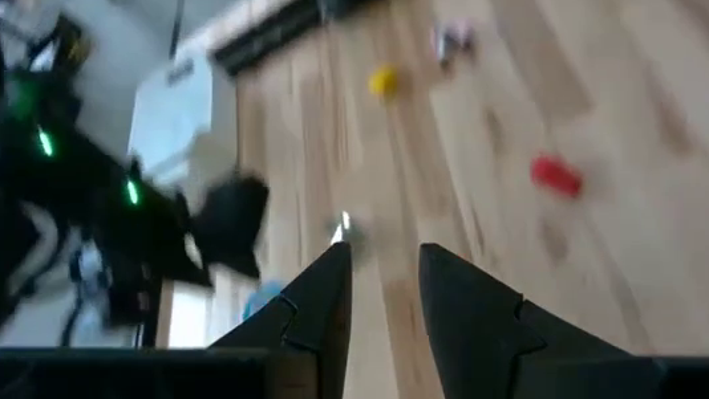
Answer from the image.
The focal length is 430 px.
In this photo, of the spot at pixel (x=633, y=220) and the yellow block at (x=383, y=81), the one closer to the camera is the spot at pixel (x=633, y=220).
